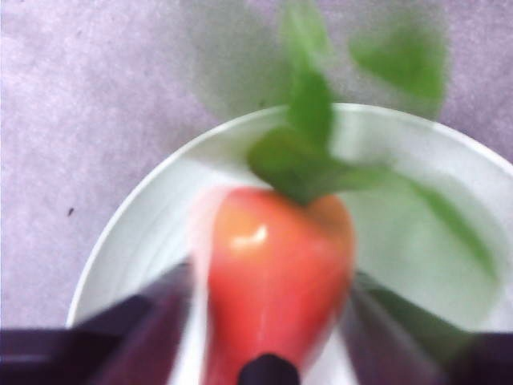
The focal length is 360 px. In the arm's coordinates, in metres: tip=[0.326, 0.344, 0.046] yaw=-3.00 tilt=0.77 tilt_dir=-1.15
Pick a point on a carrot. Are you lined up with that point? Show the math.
Carrot: pixel (272, 265)
Going straight down, the gripper lands at: (262, 261)
Error right in the picture: about 0.010 m
Error up in the picture: about -0.007 m
Picture right, in the arm's axes = (cos(yaw), sin(yaw)) = (cos(-3.00), sin(-3.00)) = (-0.990, -0.141)
Picture up, in the arm's axes = (-sin(yaw), cos(yaw)) = (0.141, -0.990)
Move = error right * picture right + error up * picture up = 0.010 * (-0.990, -0.141) + (-0.007) * (0.141, -0.990) = (-0.011, 0.006) m
New position = tip + move = (0.326, 0.344) + (-0.011, 0.006) = (0.315, 0.350) m
Length of the move = sqrt((-0.011)^2 + 0.006^2) = 0.013 m
Lined up (within 0.02 m)? 0.013 < 0.02, so yes
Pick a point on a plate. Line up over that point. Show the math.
Plate: pixel (135, 232)
Going straight down, the gripper lands at: (262, 261)
Error right in the picture: about -0.076 m
Error up in the picture: about 0.023 m
Picture right, in the arm's axes = (cos(yaw), sin(yaw)) = (cos(-3.00), sin(-3.00)) = (-0.990, -0.141)
Picture up, in the arm's axes = (-sin(yaw), cos(yaw)) = (0.141, -0.990)
Move = error right * picture right + error up * picture up = -0.076 * (-0.990, -0.141) + 0.023 * (0.141, -0.990) = (0.078, -0.012) m
New position = tip + move = (0.326, 0.344) + (0.078, -0.012) = (0.404, 0.332) m
Length of the move = sqrt(0.078^2 + (-0.012)^2) = 0.079 m
Already lined up (within 0.02 m)? 0.079 >= 0.02, so no
